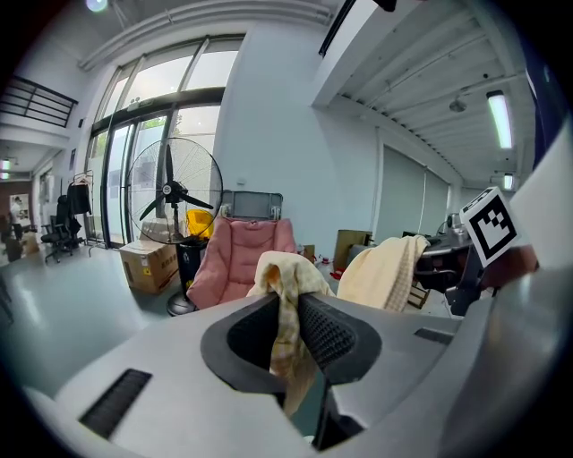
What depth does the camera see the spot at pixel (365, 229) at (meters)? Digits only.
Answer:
2.011
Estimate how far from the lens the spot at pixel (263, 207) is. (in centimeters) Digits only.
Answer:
146.6
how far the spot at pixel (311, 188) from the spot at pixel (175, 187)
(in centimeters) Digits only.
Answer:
147.3
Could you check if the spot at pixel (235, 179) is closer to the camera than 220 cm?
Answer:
Yep.
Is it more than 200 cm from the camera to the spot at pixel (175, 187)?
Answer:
Nope.
